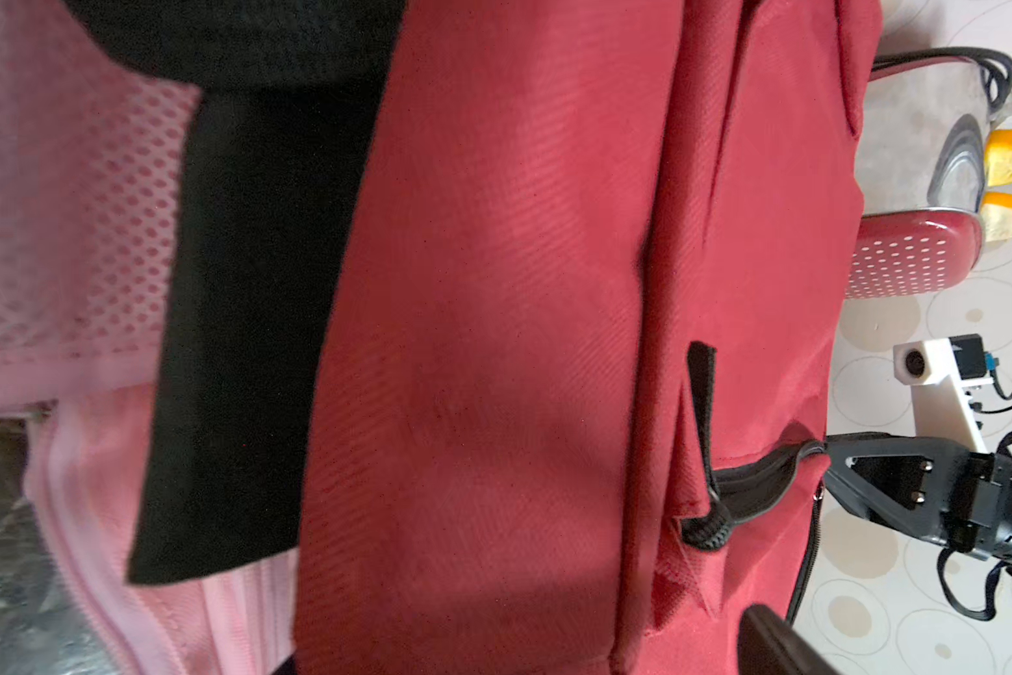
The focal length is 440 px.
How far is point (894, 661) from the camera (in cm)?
65.4
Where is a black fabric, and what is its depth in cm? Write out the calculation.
Location: (273, 144)
Opposite edges: (196, 576), (288, 89)
Apparent size = sqrt((288 - 196)^2 + (576 - 89)^2) = 496 px
Physical size ≈ 7.6 cm
Distance from the camera = focal length * physical size / apparent size = 440 * 7.6 / 496 = 6.7 cm
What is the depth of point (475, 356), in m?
0.061
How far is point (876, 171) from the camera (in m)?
0.432
